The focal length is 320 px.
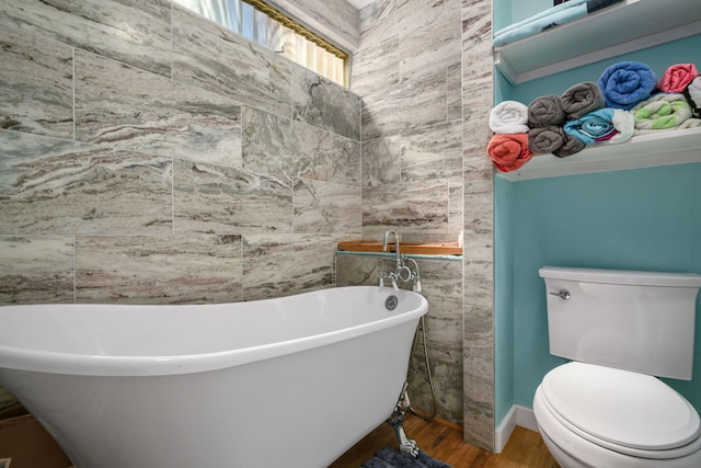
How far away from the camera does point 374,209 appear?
2.41 metres

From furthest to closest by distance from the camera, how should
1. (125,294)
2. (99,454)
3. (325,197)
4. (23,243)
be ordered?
1. (325,197)
2. (125,294)
3. (23,243)
4. (99,454)

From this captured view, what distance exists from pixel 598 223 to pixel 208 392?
1.73m

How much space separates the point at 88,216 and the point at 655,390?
218 centimetres

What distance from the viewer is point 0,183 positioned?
1.16 metres

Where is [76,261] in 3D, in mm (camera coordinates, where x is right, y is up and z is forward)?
(-1118, -112, 1304)

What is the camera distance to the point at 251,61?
1824mm

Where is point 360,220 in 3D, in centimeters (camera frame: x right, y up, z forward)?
(8, 10, 248)

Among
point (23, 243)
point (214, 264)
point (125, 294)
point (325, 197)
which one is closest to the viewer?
point (23, 243)

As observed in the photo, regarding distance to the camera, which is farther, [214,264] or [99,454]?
[214,264]

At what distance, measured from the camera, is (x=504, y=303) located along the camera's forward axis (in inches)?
64.0

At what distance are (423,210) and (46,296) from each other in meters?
1.92

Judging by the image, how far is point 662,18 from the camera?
4.22 ft

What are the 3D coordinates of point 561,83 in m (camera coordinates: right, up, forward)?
(1.06, 0.75, 1.60)

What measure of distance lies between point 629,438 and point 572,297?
0.66 metres

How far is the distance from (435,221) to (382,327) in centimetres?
110

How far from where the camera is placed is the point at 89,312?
3.83ft

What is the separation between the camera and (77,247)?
1.30 m

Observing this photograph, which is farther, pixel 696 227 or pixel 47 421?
pixel 696 227

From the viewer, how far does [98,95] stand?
4.39ft

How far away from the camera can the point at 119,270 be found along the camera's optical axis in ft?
4.59

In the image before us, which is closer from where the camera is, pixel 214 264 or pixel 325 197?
pixel 214 264

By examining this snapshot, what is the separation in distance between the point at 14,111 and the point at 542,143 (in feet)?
6.56
